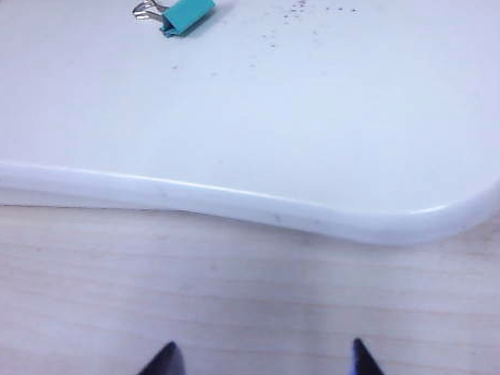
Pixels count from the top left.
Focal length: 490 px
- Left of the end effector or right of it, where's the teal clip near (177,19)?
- Easy: left.
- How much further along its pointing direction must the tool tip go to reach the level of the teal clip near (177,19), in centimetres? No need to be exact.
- Roughly 17 cm.
